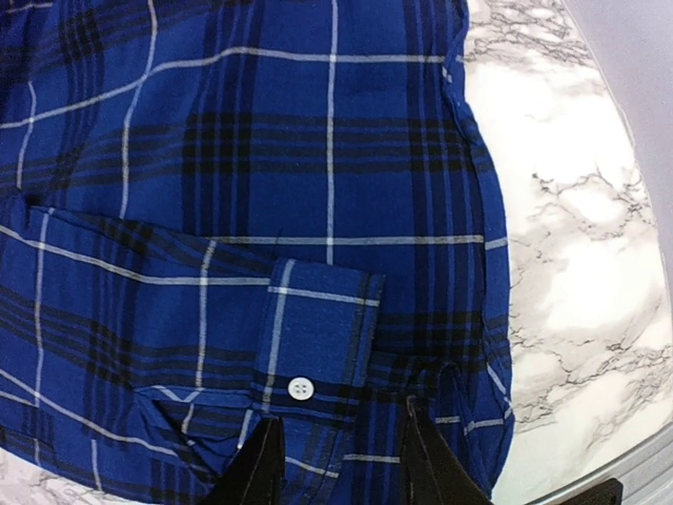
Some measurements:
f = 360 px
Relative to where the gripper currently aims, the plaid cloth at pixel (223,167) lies 57 mm left and 45 mm up.
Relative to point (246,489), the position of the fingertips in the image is higher.
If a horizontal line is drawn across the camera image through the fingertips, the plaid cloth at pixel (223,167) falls above it.
